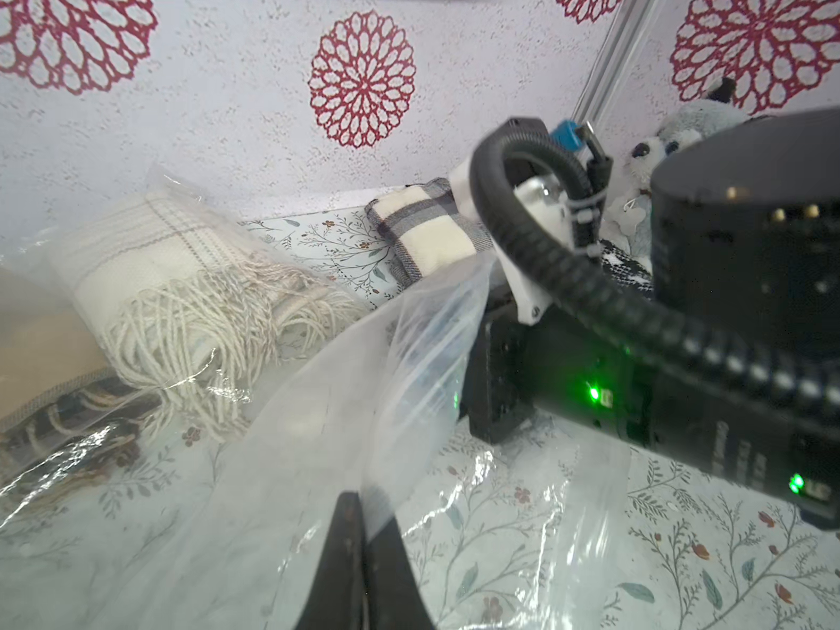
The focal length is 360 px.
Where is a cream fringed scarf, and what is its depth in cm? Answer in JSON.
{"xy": [191, 307], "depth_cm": 32.4}
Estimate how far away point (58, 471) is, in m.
0.288
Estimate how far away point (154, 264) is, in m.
0.342
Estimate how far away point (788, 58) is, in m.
0.442
